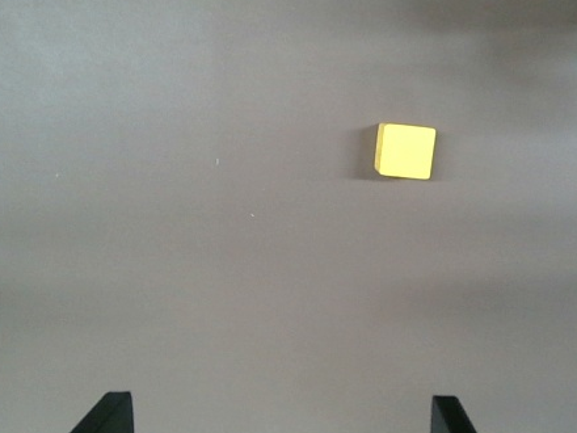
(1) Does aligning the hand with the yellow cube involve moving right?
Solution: yes
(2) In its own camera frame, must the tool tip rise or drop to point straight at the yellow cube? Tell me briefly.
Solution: Up, as the camera sees it.
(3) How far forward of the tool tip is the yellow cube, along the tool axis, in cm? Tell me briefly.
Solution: About 33.8 cm.
